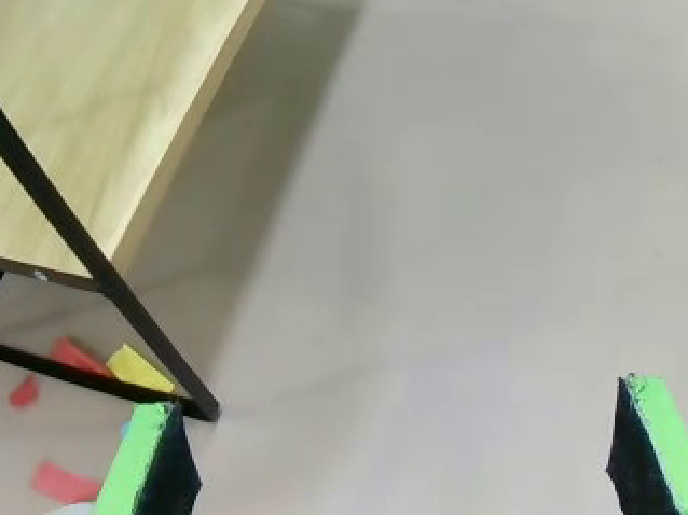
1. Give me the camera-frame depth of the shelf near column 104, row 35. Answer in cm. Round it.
The depth is 41 cm.
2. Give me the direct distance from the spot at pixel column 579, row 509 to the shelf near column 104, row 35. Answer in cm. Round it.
About 37 cm.
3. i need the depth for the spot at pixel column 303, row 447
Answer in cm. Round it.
Depth: 44 cm.
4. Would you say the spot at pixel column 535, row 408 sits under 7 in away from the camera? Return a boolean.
false
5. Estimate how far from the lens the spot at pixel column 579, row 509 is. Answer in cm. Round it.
Estimated at 39 cm.
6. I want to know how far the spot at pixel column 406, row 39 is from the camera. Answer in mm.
Looks like 604 mm.
